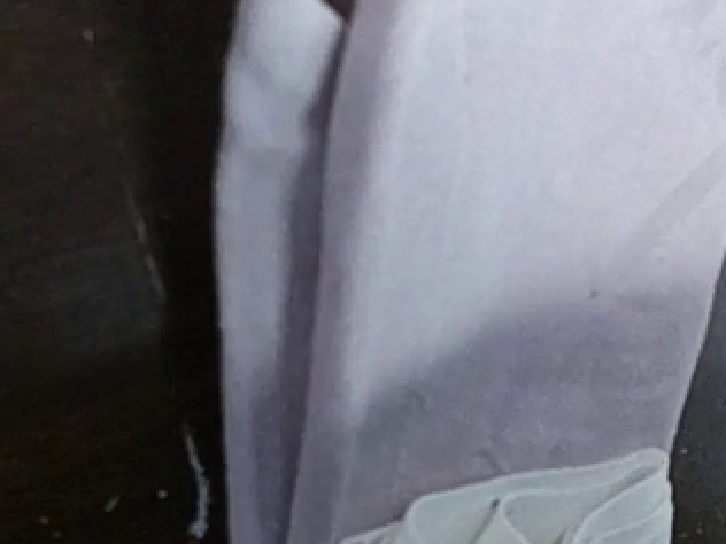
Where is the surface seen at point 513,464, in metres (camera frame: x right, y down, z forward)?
(0.022, 0.028, 0.109)

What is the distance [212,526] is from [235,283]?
1.27 inches

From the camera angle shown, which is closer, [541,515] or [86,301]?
[86,301]

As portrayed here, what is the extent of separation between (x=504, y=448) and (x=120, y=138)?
0.07 metres

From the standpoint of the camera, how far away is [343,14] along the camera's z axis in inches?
3.30

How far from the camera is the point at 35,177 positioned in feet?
0.25

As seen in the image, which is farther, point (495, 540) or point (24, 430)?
point (495, 540)

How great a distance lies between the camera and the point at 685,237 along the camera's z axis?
0.13m

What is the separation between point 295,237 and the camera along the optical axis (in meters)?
0.09

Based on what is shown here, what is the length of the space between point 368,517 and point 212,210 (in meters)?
0.04

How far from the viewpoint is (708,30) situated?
120 mm

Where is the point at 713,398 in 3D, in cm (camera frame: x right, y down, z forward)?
(7.4, 2.7, 15.1)

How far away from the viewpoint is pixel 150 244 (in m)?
0.08

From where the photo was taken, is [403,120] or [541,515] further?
[541,515]

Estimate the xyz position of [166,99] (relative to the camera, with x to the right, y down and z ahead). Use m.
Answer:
(-0.022, -0.019, 0.082)

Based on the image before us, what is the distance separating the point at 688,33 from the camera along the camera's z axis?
11.8 centimetres

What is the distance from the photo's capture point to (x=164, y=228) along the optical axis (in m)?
0.08

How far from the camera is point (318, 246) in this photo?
8.9 cm

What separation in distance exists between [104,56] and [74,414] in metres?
0.04
